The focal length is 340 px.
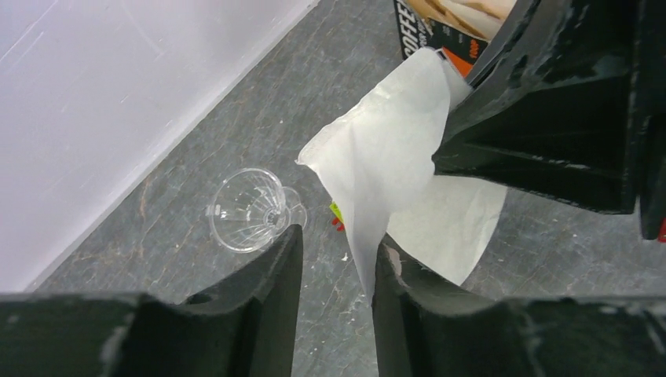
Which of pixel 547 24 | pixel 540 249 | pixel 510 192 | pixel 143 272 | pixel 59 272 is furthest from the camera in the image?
pixel 59 272

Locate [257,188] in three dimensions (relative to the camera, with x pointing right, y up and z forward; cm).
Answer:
(-10.5, 0.2, 44.5)

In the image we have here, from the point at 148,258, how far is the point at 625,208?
60.0 cm

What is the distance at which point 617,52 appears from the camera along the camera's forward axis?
0.068 metres

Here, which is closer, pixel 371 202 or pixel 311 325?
pixel 371 202

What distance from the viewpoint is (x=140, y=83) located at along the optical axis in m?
0.507

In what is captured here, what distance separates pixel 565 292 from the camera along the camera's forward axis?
0.353 m

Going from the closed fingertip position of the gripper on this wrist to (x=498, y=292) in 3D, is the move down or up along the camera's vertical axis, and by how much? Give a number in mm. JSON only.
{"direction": "down", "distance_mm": 95}

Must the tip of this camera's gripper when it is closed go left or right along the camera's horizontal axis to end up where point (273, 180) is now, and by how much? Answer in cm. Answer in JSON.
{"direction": "left", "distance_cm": 7.6}

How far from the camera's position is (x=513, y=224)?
38.5 centimetres

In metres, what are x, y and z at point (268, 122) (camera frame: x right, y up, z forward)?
(-0.110, 0.105, 0.535)

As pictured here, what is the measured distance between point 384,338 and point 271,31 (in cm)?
58.0

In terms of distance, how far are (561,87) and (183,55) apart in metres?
0.556

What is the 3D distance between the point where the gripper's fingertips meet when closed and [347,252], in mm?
297

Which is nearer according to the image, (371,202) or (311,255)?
(371,202)

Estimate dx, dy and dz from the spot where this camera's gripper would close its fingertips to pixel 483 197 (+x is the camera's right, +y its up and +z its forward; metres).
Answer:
(0.068, 0.015, 0.005)

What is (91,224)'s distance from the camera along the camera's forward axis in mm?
603

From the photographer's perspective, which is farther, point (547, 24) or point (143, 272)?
point (143, 272)

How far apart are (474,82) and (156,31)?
501 mm

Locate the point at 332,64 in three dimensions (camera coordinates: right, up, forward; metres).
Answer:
(-0.009, 0.193, 0.524)

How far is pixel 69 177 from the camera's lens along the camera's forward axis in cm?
53.6

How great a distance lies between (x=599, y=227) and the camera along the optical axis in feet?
1.174

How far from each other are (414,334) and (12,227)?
0.716m

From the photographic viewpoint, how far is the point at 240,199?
0.449 m

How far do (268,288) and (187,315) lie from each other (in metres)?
0.042

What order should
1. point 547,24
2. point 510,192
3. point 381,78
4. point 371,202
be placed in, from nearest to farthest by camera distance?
1. point 547,24
2. point 371,202
3. point 510,192
4. point 381,78

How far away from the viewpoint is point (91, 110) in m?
0.490
